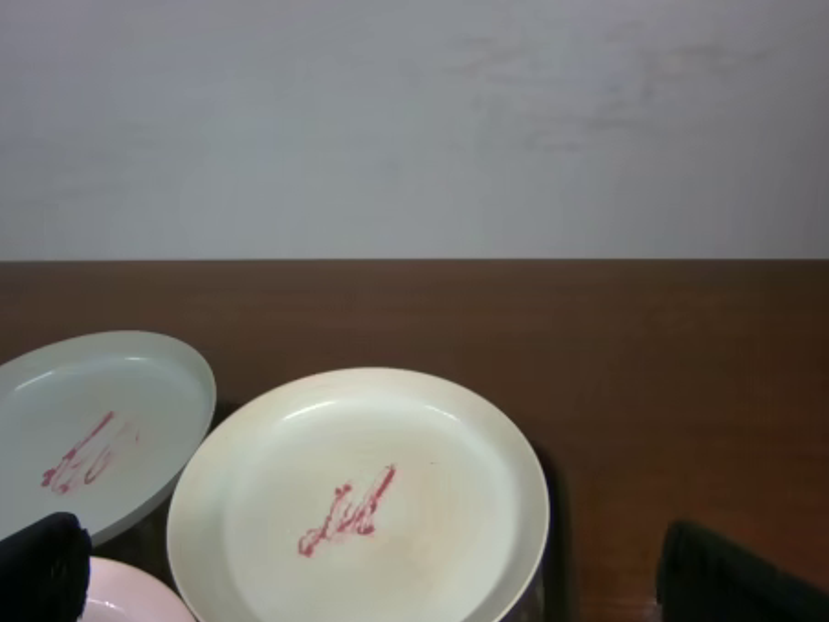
Is the fingertip distance to the top plate at (70, 433) shorter than 7 inches?
=> no
